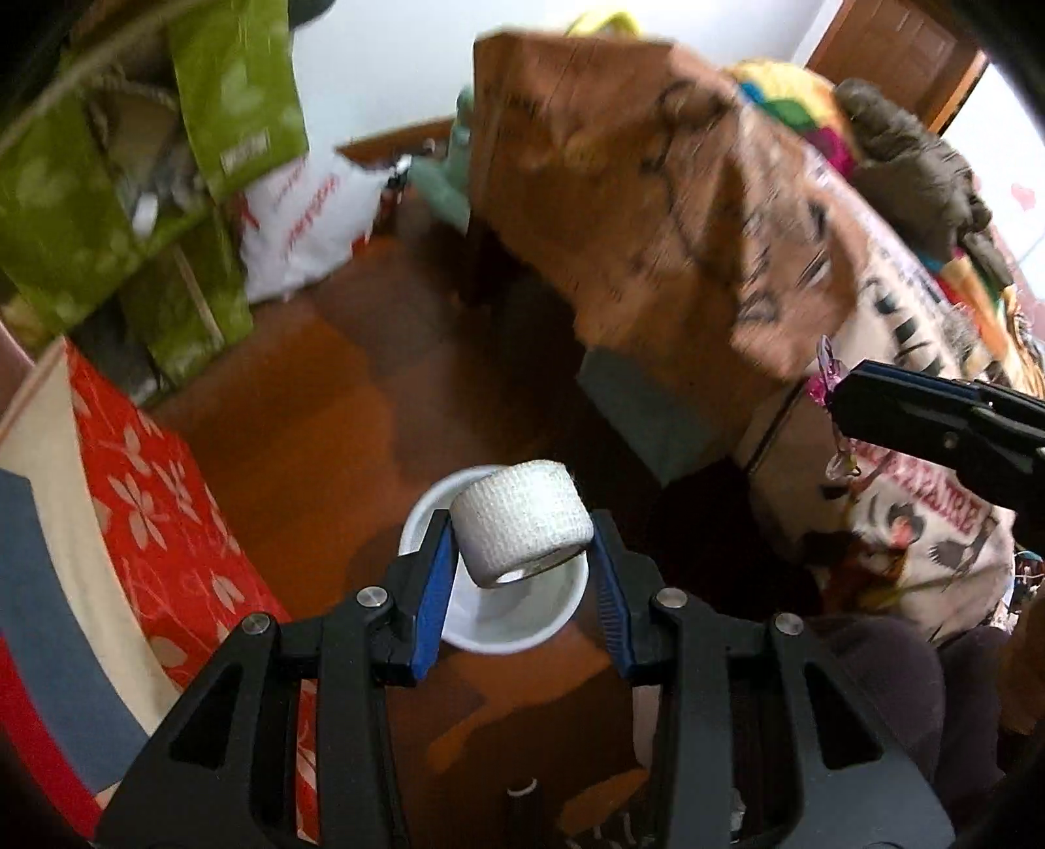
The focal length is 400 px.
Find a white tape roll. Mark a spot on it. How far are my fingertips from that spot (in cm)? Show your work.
Where the fingertips would meet: pixel (523, 526), depth: about 13.1 cm
White tape roll: pixel (520, 520), depth: about 9.9 cm
Ahead = object depth - fingertip depth = 9.9 - 13.1 = -3.2 cm
Right of the fingertips: about -0.1 cm
Down from the fingertips: about -1.0 cm
Total distance = sqrt(ahead^2 + right^2 + down^2) = sqrt((-3.2)^2 + (-0.1)^2 + (-1.0)^2) = 3.4 cm
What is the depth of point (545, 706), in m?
0.466
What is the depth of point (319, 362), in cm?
59.8
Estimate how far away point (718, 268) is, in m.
0.270
